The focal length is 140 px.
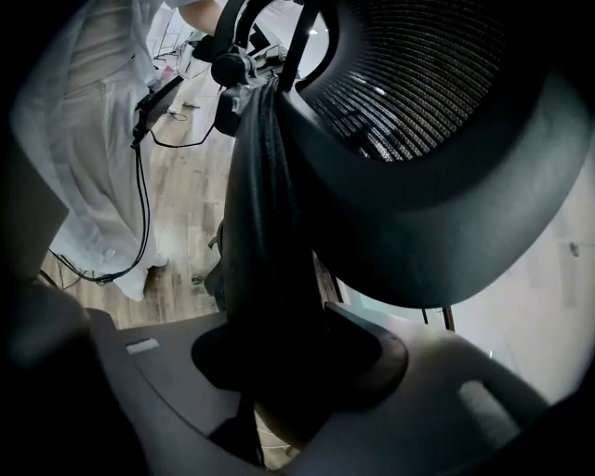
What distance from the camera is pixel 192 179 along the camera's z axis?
101.4 centimetres

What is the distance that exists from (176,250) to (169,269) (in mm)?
132

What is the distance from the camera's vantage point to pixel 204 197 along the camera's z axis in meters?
1.028

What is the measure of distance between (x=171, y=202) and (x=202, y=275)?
0.623 metres

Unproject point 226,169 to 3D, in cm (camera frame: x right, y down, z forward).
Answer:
(-73.9, -68.6, 127.2)

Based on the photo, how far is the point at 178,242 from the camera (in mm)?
790

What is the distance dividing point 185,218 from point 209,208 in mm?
211

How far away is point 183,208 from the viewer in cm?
89.2

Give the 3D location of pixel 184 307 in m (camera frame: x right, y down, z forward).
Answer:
(-0.695, 0.435, 0.664)

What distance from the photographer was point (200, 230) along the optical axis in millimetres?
918

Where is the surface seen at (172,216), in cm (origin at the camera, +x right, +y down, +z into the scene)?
(-92.2, -14.8, 82.0)

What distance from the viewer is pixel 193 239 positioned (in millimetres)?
865

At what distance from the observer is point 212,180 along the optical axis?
1132 mm

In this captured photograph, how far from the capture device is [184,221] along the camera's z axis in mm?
866

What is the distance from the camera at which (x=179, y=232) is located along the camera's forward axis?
0.819 m

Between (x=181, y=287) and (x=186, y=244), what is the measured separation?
0.292m

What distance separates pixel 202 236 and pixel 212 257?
0.566 ft
